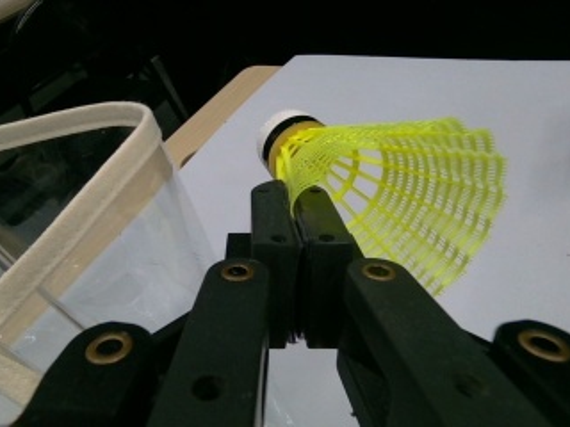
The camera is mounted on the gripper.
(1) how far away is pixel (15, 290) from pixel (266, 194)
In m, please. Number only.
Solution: 0.085
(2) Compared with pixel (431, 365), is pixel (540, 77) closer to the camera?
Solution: no
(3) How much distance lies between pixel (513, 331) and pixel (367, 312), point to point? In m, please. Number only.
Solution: 0.023
